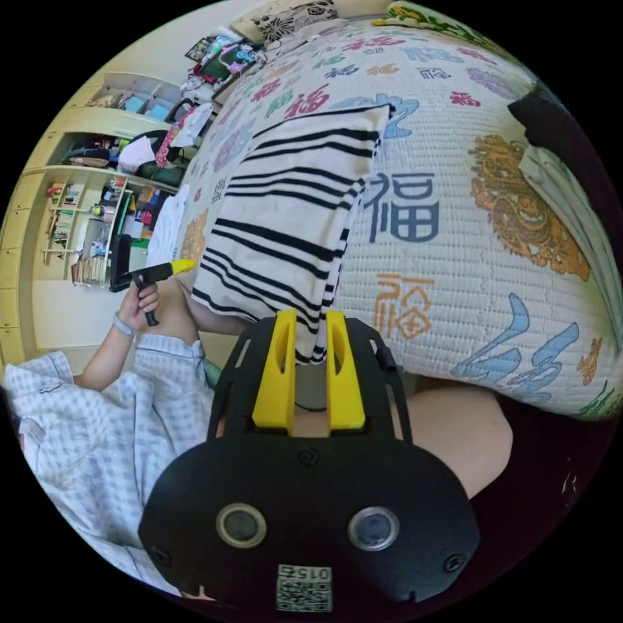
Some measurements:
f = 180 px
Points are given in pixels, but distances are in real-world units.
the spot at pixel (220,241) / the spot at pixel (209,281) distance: 8.5 cm.
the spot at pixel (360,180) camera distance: 17.1 cm.
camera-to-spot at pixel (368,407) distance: 6.3 cm.
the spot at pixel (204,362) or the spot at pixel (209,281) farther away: The spot at pixel (204,362).
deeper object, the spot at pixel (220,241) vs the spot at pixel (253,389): The spot at pixel (220,241).
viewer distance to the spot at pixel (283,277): 23.9 cm.
